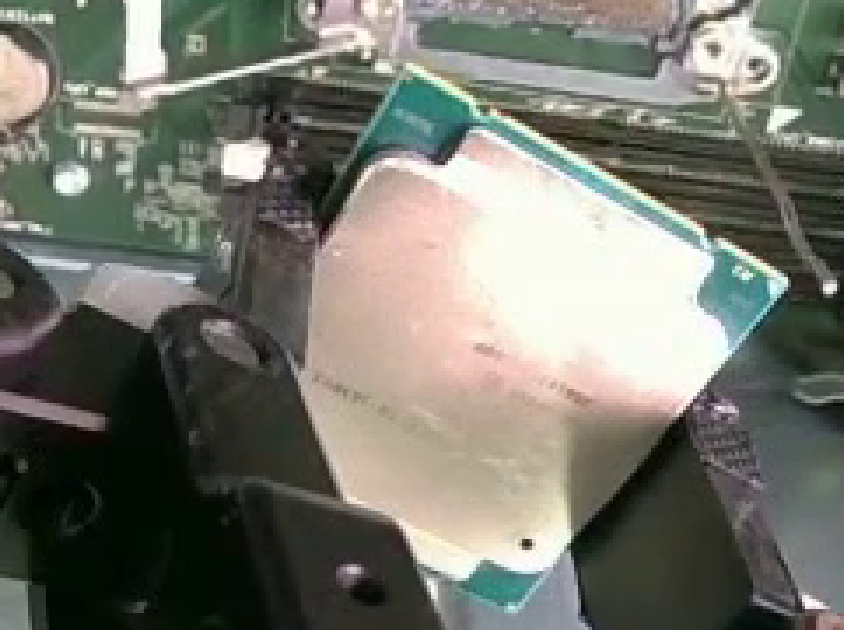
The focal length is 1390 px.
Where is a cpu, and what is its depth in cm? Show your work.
Position in the image: (541, 306)
Endpoints: (315, 250), (650, 447)
Span in pixels = sqrt((650 - 315)**2 + (447 - 250)**2) = 389 px
Actual span ~ 4.2 cm
Depth = focal length * actual span / span in pixels = 1390 * 4.2 / 389 = 15.0 cm
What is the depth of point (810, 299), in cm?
32.4
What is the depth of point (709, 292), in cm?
14.3
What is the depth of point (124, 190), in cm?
31.8
